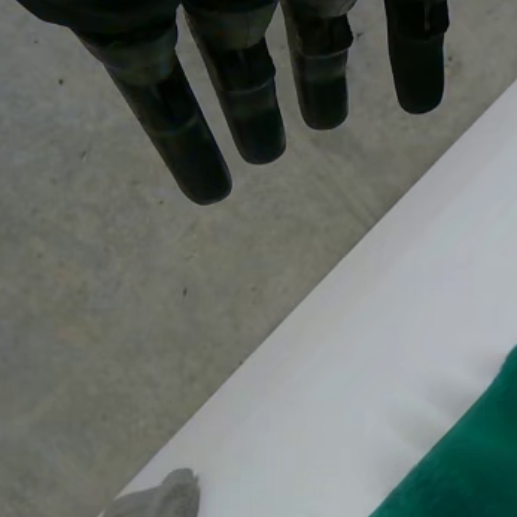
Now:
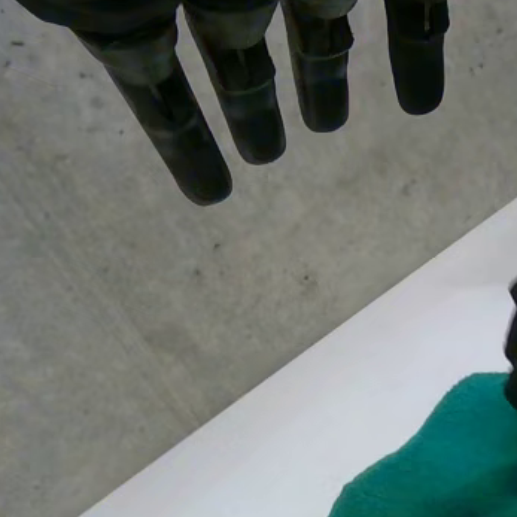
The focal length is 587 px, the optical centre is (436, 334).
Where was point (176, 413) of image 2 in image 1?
[353, 212]
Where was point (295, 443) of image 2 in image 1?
[484, 192]
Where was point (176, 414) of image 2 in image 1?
[354, 213]
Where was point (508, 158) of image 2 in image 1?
out of view
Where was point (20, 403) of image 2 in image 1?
[222, 213]
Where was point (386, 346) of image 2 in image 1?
out of view
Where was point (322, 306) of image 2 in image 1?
[470, 87]
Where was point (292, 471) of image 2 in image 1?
[491, 210]
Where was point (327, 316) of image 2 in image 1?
[476, 98]
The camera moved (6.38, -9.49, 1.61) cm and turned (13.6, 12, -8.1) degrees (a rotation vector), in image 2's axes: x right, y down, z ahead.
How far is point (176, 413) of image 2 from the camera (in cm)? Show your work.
Same point in image 1: (353, 212)
Lens distortion: small
With the camera's turn undone = (353, 212) rotated by (-13.6, -12, 8.1) degrees = (234, 331)
Shift in y = 331 - 413 = -82 px
Pixels from centre = 331 - 334 = -3 px
Depth = (focal length * move down - pixels from centre * move ahead) / shift = (587 * (-9.49) - (-3) * 1.61) / (-82) = (-5570.63 - (-4.83)) / (-82) = -5565.8 / (-82) = 67.9 cm
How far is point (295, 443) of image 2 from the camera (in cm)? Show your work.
Same point in image 1: (484, 192)
Lens distortion: small
With the camera's turn undone = (484, 192) rotated by (-13.6, -12, 8.1) degrees = (370, 333)
Shift in y = 333 - 443 = -110 px
Pixels from centre = 333 - 334 = -1 px
Depth = (focal length * move down - pixels from centre * move ahead) / shift = (587 * (-9.49) - (-1) * 1.61) / (-110) = (-5570.63 - (-1.61)) / (-110) = -5569.02 / (-110) = 50.6 cm
